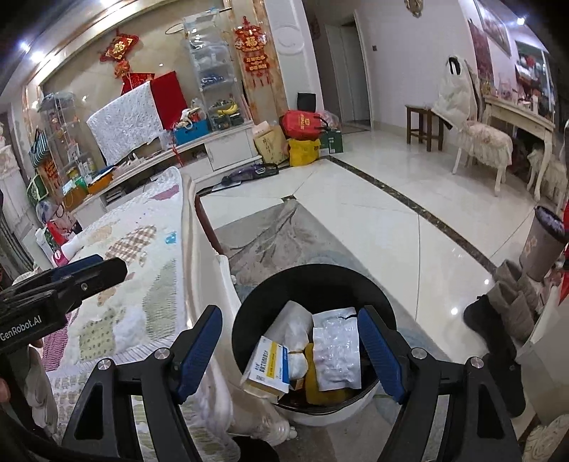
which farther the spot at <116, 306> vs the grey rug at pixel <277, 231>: The grey rug at pixel <277, 231>.
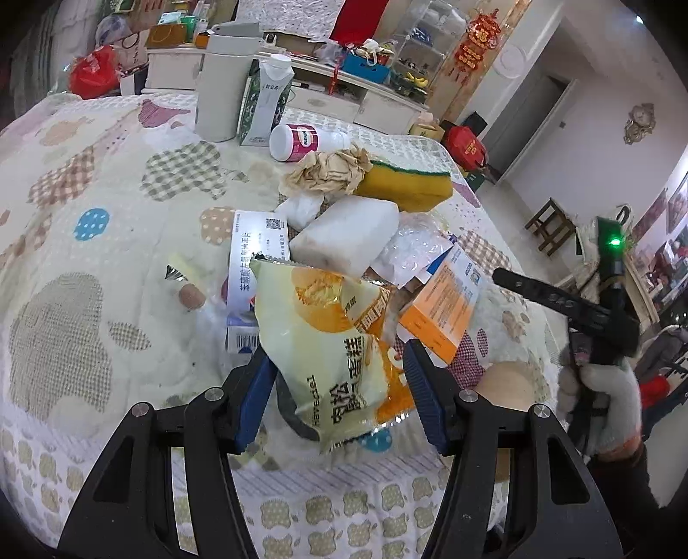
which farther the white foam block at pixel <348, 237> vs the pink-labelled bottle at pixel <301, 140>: The pink-labelled bottle.
